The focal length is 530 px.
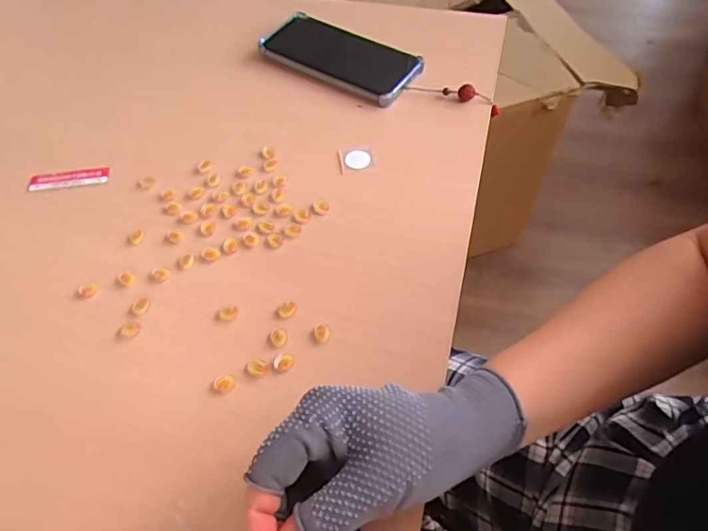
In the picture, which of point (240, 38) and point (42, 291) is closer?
point (42, 291)

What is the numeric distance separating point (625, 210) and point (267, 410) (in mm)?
1260

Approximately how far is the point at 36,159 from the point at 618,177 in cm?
129.5

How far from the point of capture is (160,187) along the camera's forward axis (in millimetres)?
474

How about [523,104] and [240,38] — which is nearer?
[240,38]

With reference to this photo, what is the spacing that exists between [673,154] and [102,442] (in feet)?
4.697

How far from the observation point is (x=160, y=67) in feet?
1.944

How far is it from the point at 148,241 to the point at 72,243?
0.200 feet

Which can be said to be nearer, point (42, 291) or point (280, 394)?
point (280, 394)

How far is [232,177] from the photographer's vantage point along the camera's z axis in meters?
0.474

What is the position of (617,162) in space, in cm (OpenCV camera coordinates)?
(67.7, -26.4, 135.5)

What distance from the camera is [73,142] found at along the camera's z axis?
0.508 metres

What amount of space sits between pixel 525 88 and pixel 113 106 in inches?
27.02

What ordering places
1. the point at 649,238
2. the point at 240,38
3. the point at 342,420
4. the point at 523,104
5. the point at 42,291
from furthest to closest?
1. the point at 649,238
2. the point at 523,104
3. the point at 240,38
4. the point at 42,291
5. the point at 342,420

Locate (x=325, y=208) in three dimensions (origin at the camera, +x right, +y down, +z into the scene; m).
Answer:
(-0.025, -0.048, 0.449)

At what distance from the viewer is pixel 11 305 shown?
0.399m

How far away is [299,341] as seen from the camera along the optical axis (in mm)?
379

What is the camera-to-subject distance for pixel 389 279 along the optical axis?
404mm

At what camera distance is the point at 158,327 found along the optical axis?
0.390m

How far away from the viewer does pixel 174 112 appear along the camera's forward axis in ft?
1.760

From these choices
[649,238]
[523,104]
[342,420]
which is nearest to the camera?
[342,420]

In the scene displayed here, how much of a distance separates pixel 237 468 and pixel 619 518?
0.873 feet

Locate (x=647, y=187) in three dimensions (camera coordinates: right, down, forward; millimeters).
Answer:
(744, -198, 1337)
